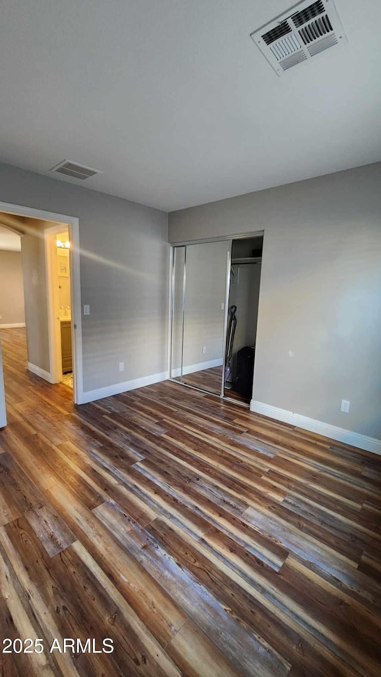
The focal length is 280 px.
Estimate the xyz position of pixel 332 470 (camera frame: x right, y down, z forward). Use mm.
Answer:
(1250, 1163, 2438)

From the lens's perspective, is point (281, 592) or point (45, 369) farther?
point (45, 369)

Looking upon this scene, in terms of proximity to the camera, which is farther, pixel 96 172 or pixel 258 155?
pixel 96 172

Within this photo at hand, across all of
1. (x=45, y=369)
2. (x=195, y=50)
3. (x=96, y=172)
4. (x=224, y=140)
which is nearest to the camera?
(x=195, y=50)

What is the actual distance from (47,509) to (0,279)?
949 centimetres

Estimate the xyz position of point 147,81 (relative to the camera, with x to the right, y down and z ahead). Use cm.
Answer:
(-25, -146, 158)

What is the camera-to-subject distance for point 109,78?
1560 millimetres

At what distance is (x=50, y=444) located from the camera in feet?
8.77

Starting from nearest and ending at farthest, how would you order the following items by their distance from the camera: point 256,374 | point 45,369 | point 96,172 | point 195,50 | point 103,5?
point 103,5 → point 195,50 → point 96,172 → point 256,374 → point 45,369

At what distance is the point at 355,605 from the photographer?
1.38m

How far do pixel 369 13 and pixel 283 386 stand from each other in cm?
290

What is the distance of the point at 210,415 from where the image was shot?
3418 millimetres

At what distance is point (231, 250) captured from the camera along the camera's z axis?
3.71 meters

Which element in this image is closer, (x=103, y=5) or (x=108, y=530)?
(x=103, y=5)

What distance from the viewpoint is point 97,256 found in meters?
3.55

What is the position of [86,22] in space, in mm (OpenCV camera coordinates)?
(-469, -1415, 1242)

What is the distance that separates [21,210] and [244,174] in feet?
7.58

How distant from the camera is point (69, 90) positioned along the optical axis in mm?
1661

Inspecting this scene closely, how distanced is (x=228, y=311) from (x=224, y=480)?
2.28 metres

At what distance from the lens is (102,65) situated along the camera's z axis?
147 centimetres

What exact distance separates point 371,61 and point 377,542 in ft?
9.00

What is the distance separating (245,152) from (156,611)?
3123 millimetres

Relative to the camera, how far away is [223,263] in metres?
4.89
